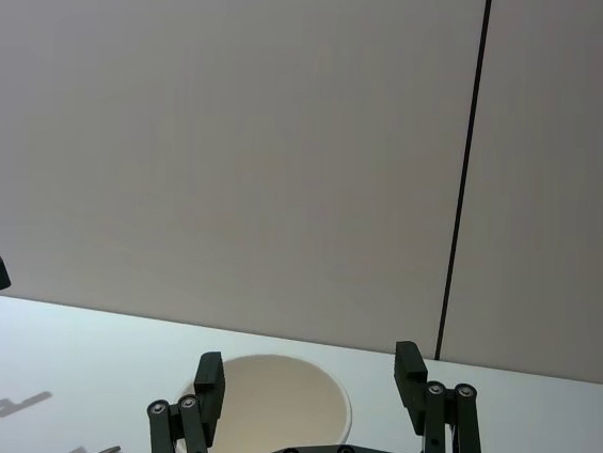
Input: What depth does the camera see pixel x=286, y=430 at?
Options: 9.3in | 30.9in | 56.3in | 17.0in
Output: 9.3in
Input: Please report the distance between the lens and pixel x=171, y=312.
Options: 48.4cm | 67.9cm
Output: 48.4cm
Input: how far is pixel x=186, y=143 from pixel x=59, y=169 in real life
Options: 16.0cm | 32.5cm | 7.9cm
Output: 16.0cm
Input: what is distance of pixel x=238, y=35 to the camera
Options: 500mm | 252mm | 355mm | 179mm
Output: 355mm
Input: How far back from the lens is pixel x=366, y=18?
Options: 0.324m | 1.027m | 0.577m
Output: 0.324m
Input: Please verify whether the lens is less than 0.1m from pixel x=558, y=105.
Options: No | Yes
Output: No
